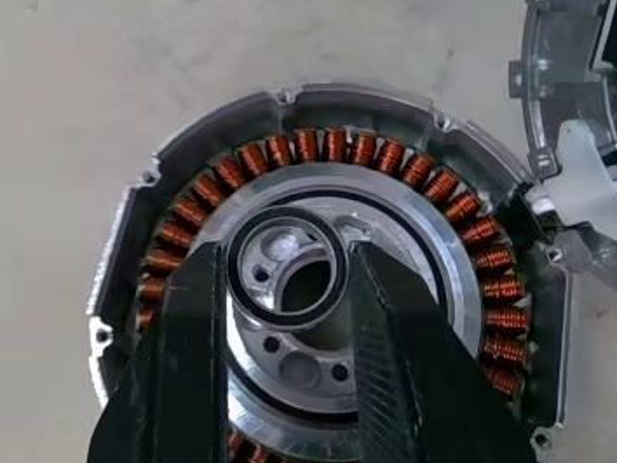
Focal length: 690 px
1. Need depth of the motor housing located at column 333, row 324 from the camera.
approximately 4 inches
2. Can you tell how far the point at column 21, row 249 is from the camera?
approximately 6 inches
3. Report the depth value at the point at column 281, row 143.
approximately 5 inches
